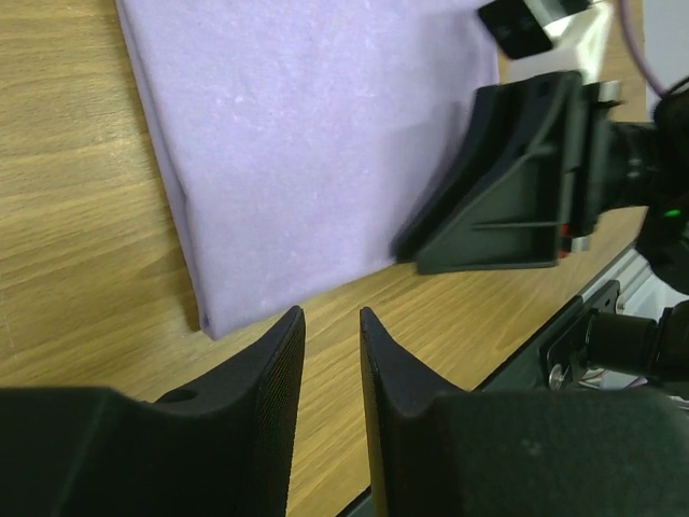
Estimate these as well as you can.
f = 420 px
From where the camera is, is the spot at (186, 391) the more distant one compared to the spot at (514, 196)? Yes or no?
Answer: No.
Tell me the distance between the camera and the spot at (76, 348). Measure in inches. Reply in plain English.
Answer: Looking through the camera, the spot at (76, 348) is about 6.4 inches away.
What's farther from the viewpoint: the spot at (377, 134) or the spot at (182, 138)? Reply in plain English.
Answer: Between the spot at (182, 138) and the spot at (377, 134), the one that lies farther from the camera is the spot at (377, 134).
